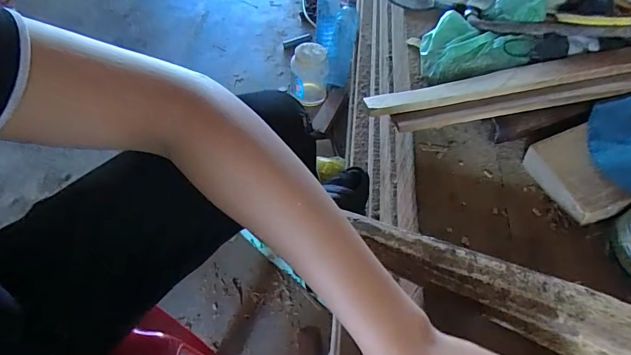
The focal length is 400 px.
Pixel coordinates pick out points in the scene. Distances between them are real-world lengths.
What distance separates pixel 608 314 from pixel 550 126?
0.214m

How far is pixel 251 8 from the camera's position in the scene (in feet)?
5.808

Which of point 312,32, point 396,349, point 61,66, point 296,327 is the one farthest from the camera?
point 312,32

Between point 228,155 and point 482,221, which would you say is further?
point 482,221

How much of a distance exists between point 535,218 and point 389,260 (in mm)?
180

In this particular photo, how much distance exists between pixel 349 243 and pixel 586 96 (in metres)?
0.348

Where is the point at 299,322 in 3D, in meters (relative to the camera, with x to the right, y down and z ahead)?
(-0.037, 0.345, 0.951)

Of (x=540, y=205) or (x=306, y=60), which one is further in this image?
(x=306, y=60)

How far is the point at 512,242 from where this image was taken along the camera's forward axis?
38.8 centimetres

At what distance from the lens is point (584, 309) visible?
0.304 m

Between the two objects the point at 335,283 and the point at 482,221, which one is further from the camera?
the point at 482,221

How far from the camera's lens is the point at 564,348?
0.312 metres

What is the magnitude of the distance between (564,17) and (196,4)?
1.682 metres

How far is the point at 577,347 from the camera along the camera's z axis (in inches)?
11.91

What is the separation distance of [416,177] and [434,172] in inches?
0.80

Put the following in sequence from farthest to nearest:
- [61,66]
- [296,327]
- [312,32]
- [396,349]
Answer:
[312,32] → [296,327] → [396,349] → [61,66]

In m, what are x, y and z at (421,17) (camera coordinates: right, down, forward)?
(0.162, -0.244, 0.606)

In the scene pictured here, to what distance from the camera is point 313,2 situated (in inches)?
70.13

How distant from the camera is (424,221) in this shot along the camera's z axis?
0.405 meters

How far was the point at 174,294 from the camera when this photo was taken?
3.197 feet

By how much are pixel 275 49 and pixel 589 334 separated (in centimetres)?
145.5

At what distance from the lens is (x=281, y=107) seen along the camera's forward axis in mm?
378

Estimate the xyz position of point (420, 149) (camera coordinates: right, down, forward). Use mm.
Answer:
(120, -32, 454)
